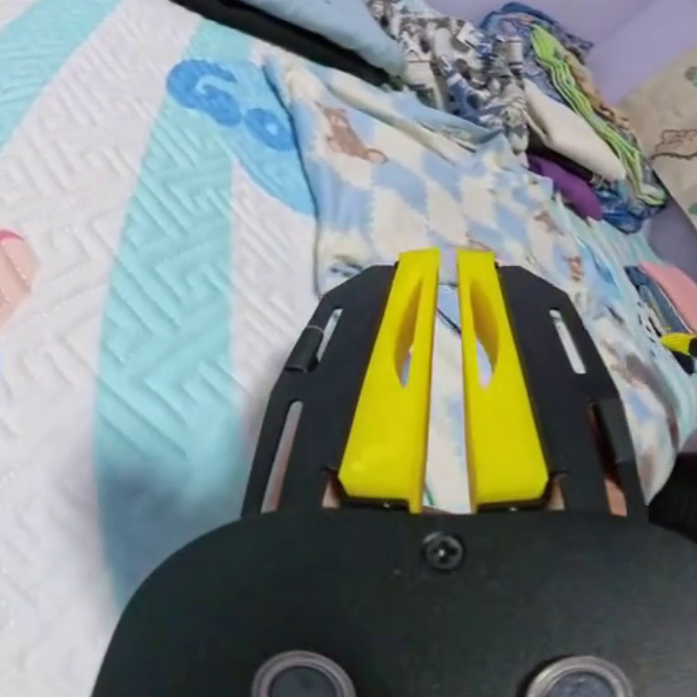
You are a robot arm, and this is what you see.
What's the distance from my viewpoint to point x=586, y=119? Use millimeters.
approx. 993 mm

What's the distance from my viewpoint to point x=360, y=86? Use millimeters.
approx. 485 mm

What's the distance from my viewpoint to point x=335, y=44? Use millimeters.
approx. 445 mm

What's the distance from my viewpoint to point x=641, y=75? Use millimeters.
approx. 1090 mm

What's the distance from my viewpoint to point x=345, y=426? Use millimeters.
approx. 80 mm

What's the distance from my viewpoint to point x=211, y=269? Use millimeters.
approx. 240 mm

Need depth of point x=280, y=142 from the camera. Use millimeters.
approx. 342 mm

